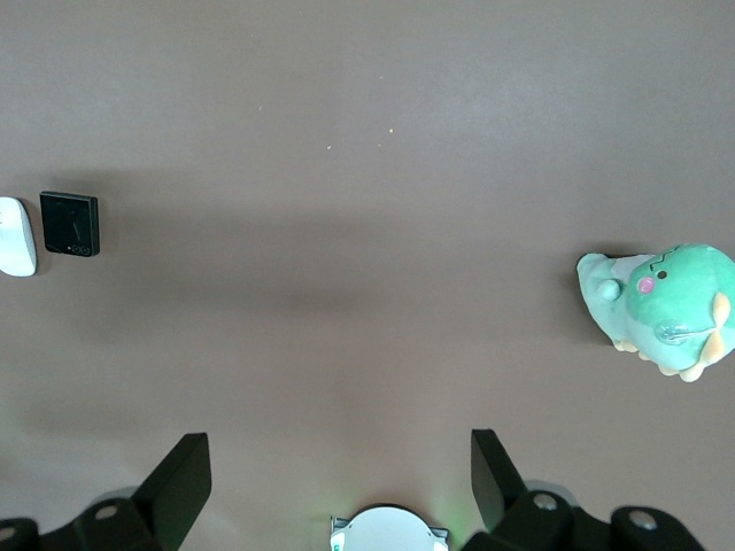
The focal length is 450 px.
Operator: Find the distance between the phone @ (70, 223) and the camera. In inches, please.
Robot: 23.6 in, roughly.
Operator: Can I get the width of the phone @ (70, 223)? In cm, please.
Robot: Approximately 7.7 cm.
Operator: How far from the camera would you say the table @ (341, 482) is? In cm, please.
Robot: I'd estimate 70.6 cm.
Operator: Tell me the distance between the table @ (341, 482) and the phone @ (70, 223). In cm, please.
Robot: Just about 55.1 cm.
